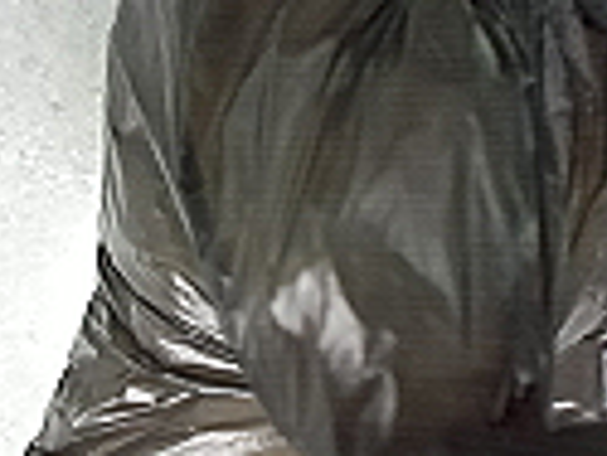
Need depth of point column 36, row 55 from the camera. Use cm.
~59.3 centimeters
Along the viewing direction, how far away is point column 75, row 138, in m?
~0.614 meters
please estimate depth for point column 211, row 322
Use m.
~0.136 meters
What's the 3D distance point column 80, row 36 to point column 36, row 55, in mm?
~61 millimeters
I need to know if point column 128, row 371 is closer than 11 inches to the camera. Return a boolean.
true
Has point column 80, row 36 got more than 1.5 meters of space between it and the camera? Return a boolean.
false
